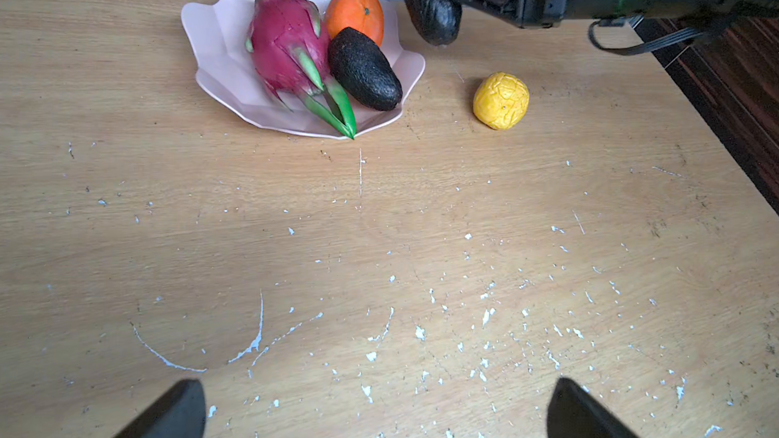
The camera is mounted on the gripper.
<question>By how much, and which way, is the yellow lemon located at x=500, y=100 off to the side of the gripper in millimetres?</question>
<answer>Right: 168 millimetres</answer>
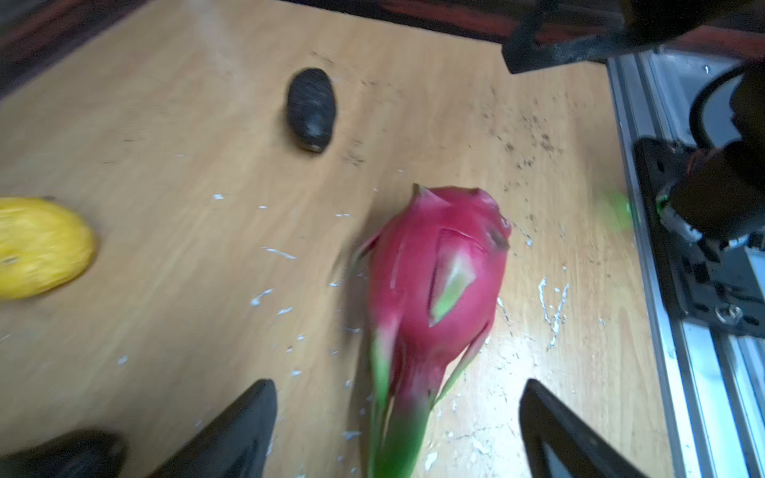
<question>By how much, and which way, is the dragon fruit located at x=439, y=273 off to the side of the gripper in millimetres?</question>
<answer>Right: 28 millimetres</answer>
